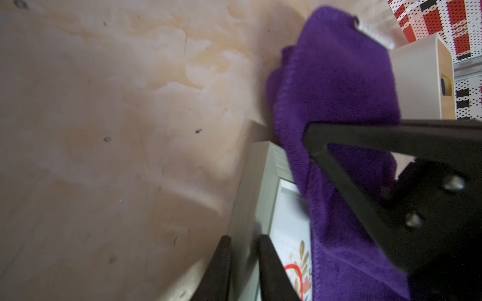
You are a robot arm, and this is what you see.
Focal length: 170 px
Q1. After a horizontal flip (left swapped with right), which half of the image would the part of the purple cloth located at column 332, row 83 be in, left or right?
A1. Left.

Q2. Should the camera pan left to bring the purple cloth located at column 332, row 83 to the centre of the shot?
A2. No.

